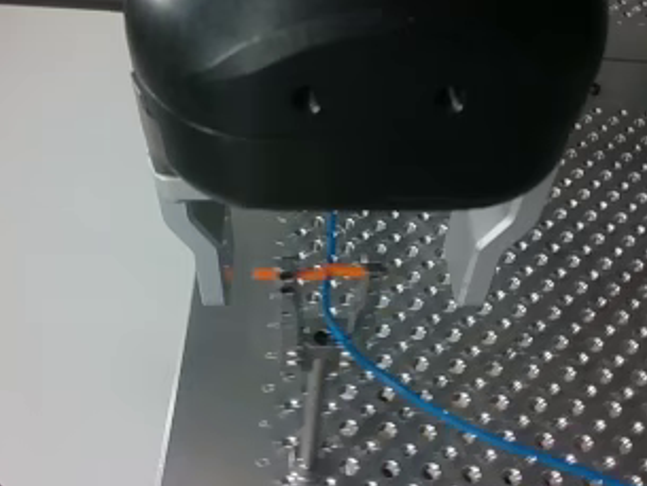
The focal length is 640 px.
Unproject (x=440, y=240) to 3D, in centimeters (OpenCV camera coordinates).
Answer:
(7.5, -0.1, 41.6)

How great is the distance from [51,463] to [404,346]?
0.200 metres

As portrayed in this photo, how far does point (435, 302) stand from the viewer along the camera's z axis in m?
0.385

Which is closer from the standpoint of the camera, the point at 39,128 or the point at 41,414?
the point at 41,414

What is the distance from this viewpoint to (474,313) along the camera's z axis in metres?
0.383

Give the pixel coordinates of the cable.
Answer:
(391, 383)

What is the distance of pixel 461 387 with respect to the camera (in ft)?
1.153

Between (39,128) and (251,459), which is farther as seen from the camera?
(39,128)

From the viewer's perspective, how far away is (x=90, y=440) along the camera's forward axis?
1.119 ft

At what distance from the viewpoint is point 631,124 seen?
50.1 cm

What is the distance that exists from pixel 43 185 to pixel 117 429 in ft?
0.669

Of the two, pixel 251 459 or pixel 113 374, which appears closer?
pixel 251 459

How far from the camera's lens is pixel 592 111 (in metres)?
0.509

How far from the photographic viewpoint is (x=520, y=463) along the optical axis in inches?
12.88

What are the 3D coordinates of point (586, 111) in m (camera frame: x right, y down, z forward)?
(0.201, -0.101, 0.509)

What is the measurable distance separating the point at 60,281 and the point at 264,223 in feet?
0.443

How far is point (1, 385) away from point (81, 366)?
0.147 ft

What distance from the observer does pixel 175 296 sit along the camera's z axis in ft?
1.317
